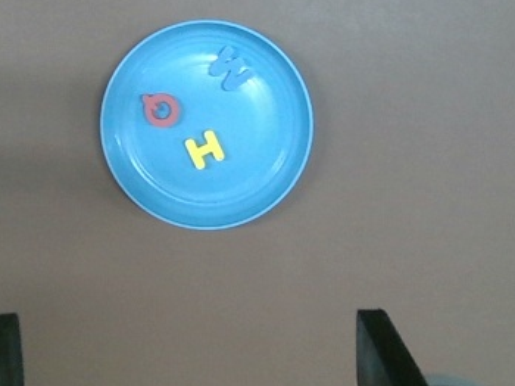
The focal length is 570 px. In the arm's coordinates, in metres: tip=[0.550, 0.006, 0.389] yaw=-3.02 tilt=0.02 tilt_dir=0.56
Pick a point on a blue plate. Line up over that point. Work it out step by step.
Blue plate: at (206, 112)
Spot straight below the gripper: (222, 122)
Gap right in the picture ≈ -0.015 m
Gap up in the picture ≈ 0.010 m
Picture right, in the arm's axes = (cos(yaw), sin(yaw)) = (cos(-3.02), sin(-3.02)) = (-0.993, -0.121)
Picture up, in the arm's axes = (-sin(yaw), cos(yaw)) = (0.121, -0.993)
Move = gap right * picture right + gap up * picture up = -0.015 * (-0.993, -0.121) + 0.010 * (0.121, -0.993) = (0.016, -0.008) m
Goal = tip + move = (0.550, 0.006) + (0.016, -0.008) = (0.566, -0.002) m
Distance to move = sqrt(0.016^2 + (-0.008)^2) = 0.018 m
Lined up to begin with (within 0.02 m)? 0.018 < 0.02, so yes
